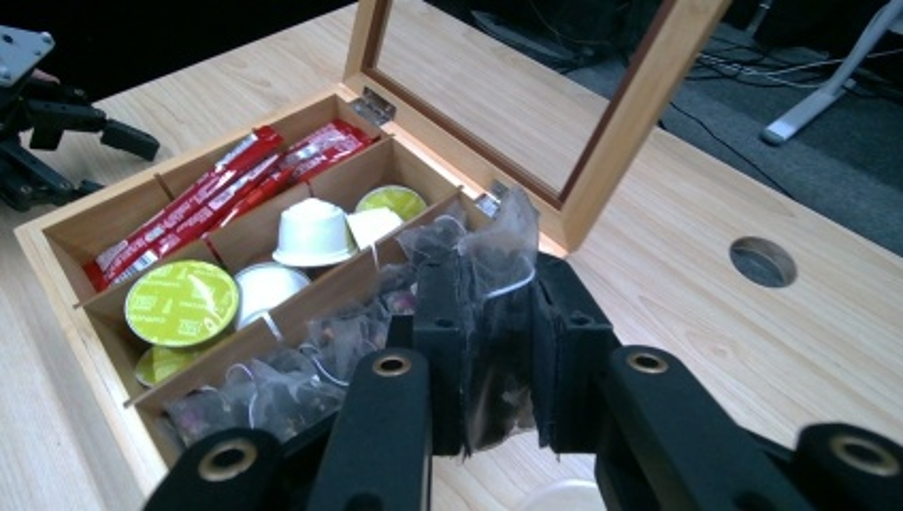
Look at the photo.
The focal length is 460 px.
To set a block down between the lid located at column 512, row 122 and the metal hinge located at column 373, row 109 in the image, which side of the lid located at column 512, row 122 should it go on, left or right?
left
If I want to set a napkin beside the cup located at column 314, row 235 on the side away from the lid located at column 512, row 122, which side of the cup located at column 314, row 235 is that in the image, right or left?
left
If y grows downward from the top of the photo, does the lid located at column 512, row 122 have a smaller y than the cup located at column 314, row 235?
yes
